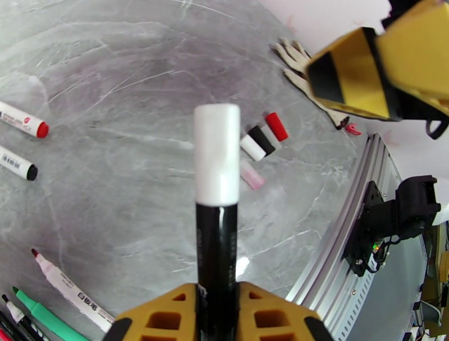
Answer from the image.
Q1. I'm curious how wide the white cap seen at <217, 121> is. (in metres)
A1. 0.013 m.

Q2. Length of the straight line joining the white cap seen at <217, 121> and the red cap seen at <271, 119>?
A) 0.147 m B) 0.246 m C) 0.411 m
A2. B

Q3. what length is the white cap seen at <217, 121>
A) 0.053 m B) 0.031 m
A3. B

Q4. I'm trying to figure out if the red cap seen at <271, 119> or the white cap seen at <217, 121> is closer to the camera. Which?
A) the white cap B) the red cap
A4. A

